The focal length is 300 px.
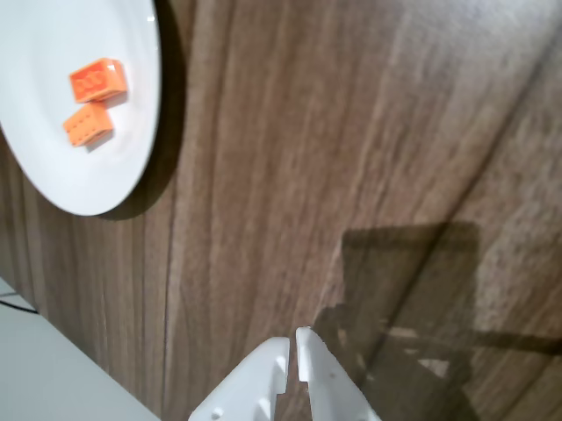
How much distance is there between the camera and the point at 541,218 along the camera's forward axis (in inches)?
4.28

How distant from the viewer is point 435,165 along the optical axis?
122 mm

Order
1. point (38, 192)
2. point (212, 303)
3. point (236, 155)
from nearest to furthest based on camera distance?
point (236, 155)
point (212, 303)
point (38, 192)

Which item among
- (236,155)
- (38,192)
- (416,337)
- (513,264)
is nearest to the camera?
(513,264)

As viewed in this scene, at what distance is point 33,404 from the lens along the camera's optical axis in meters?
0.299

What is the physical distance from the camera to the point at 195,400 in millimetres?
253

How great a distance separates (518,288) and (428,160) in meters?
0.061

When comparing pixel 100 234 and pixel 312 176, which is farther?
pixel 100 234

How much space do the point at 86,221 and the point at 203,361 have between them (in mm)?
157

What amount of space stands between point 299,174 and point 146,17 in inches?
4.35

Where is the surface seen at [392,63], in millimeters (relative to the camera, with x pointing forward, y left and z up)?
(120, -53, 65)

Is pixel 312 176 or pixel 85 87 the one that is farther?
pixel 85 87

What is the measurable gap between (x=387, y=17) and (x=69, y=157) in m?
0.233

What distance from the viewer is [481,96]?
108 millimetres

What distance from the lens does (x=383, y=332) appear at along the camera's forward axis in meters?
0.153

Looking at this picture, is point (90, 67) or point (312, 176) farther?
point (90, 67)

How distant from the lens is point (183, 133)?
0.187 metres

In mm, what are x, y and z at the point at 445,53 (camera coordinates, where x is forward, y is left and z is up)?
(110, -69, 64)

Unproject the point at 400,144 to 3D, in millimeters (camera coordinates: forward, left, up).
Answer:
(126, -60, 36)

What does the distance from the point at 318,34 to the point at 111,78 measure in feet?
0.405

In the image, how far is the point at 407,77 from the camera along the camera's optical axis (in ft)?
0.391

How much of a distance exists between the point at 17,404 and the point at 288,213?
0.339m

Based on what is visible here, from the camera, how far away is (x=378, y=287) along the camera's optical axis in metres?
0.147
